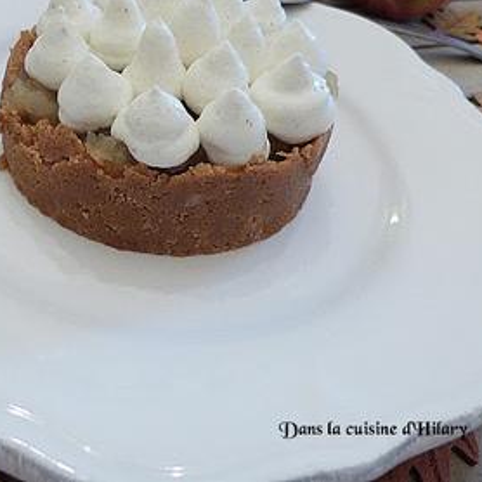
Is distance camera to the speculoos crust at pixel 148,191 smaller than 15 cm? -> No
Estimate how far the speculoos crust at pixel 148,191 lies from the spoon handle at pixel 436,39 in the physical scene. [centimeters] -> The Euclidean distance from the spoon handle at pixel 436,39 to the speculoos crust at pixel 148,191 measures 18.0 cm.
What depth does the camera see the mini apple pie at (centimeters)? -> The mini apple pie sits 34.2 cm from the camera.
